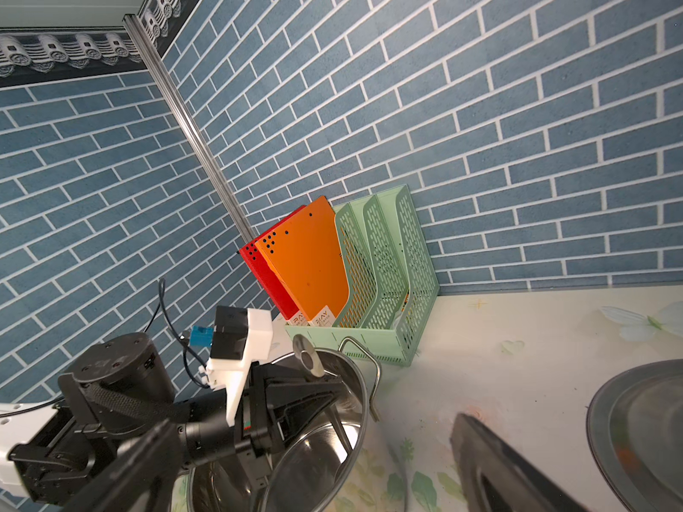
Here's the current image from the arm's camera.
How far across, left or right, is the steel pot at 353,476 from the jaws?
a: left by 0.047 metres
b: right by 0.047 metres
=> b
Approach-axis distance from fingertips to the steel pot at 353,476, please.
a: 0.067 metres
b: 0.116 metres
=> b
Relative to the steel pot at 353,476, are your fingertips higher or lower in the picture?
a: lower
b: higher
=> b
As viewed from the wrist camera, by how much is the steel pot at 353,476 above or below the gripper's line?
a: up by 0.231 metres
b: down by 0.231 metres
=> b
